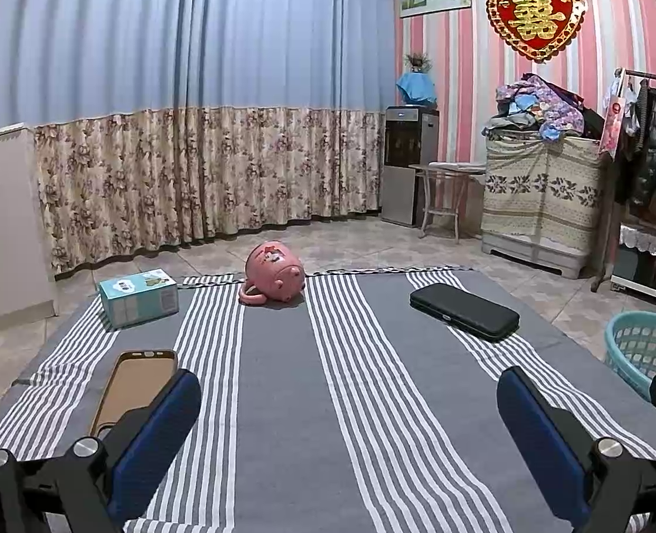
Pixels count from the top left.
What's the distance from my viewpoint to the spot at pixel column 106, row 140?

Depth: 1.860 meters.

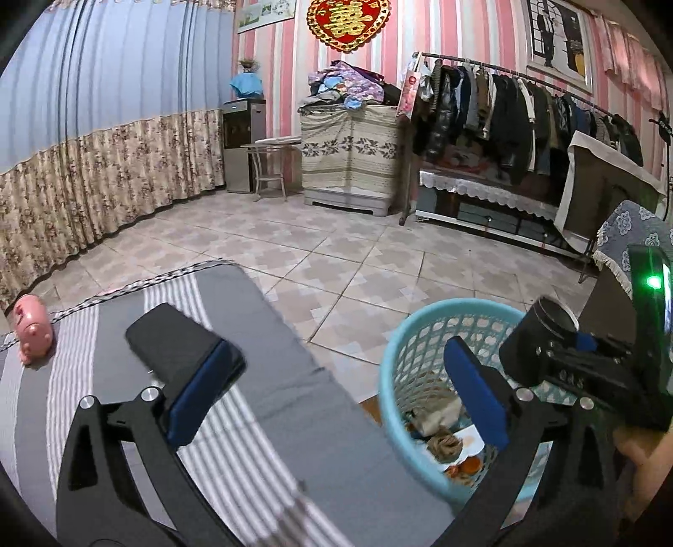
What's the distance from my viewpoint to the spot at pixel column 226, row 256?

Depth: 1.401 meters.

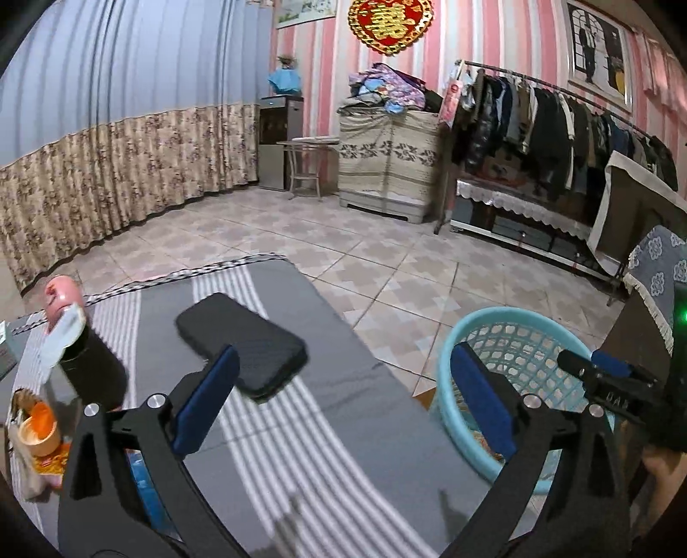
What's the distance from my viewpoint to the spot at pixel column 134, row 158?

Depth: 1.547 meters.

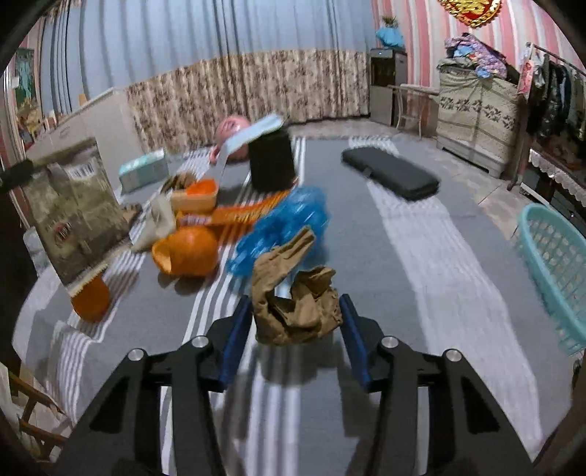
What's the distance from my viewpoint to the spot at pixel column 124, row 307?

Depth: 0.166 meters.

